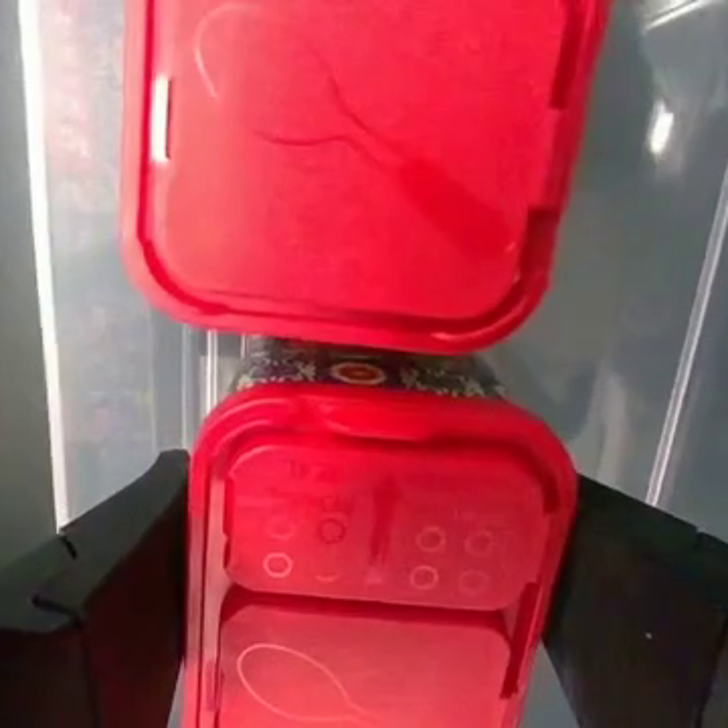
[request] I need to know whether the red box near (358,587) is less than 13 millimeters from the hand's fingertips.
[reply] no
